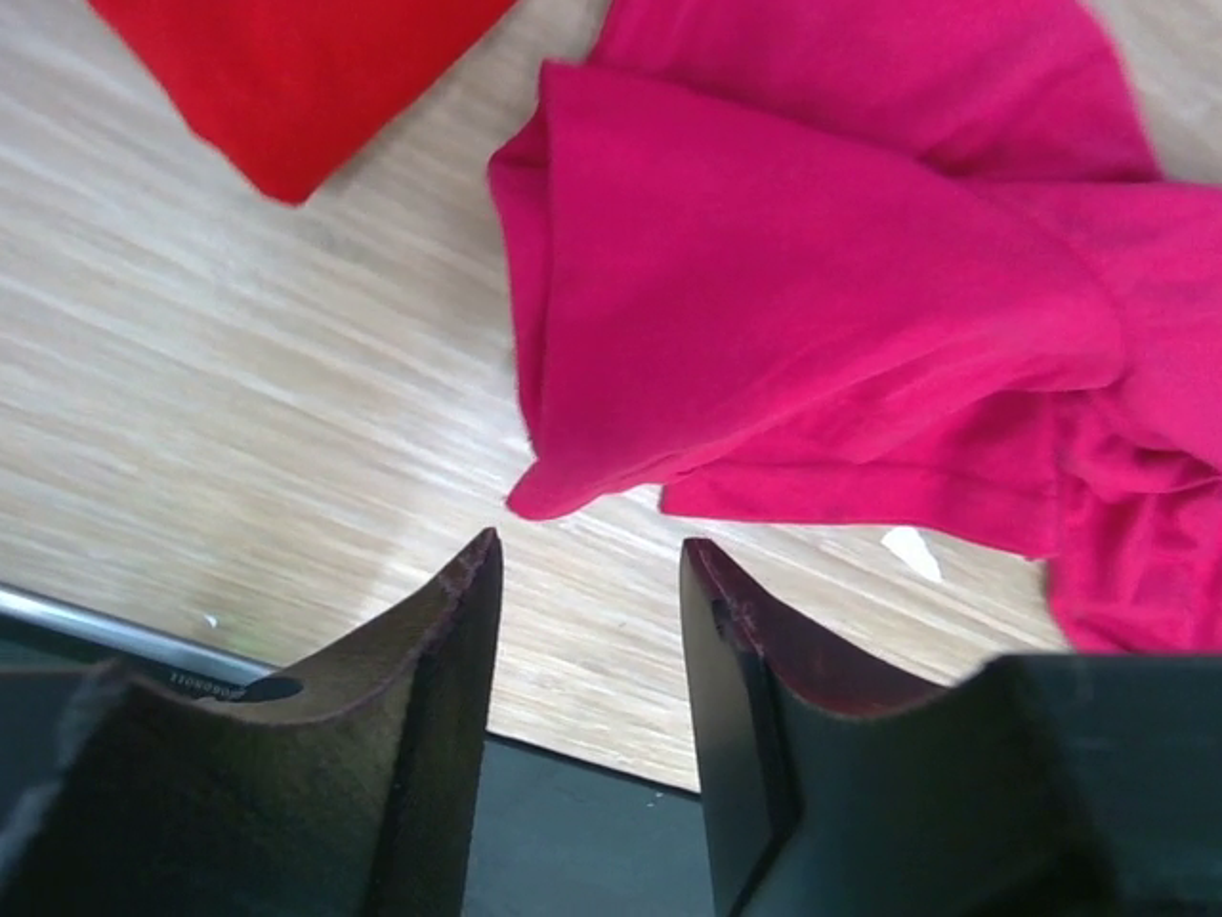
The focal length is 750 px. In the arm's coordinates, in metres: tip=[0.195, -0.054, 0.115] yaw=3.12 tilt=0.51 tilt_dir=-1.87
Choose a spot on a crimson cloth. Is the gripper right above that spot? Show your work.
Crimson cloth: at (860, 262)
Where the gripper would land: (571, 469)
Gap right in the image ≈ 0.074 m
Gap up in the image ≈ 0.050 m
Image right, in the arm's axes = (cos(yaw), sin(yaw)) = (cos(3.12), sin(3.12)) = (-1.000, 0.022)
Image up, in the arm's axes = (-sin(yaw), cos(yaw)) = (-0.022, -1.000)
Move = gap right * image right + gap up * image up = 0.074 * (-1.000, 0.022) + 0.050 * (-0.022, -1.000) = (-0.075, -0.048) m
Goal = tip + move = (0.195, -0.054) + (-0.075, -0.048) = (0.120, -0.102) m
Distance to move = sqrt((-0.075)^2 + (-0.048)^2) = 0.089 m
Lined up (within 0.02 m)? 0.089 >= 0.02, so no
